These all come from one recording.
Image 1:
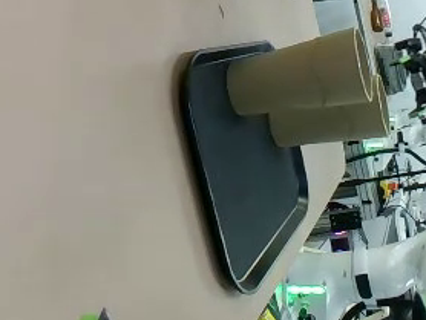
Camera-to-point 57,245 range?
About 33.9 cm.
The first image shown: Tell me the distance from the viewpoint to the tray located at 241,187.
62.7 cm or so.
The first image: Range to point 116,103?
Point 116,103 sits about 43.1 cm away.
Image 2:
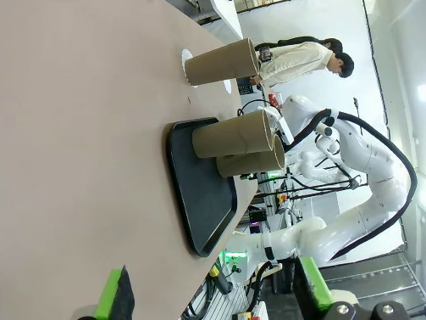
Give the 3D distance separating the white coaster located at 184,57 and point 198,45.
Roughly 17.8 cm in a straight line.
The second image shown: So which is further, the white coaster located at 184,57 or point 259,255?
Point 259,255 is the more distant one.
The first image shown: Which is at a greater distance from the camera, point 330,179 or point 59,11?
Point 330,179 is further.
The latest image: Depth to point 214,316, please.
Maybe 92.6 cm.
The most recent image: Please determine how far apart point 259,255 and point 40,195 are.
roughly 90.6 cm
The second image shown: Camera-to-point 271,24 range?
Around 335.0 cm.
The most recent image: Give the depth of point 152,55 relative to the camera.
I'd estimate 54.6 cm.
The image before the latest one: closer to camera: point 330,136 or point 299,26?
That's point 330,136.
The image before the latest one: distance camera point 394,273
102.2 cm from the camera.
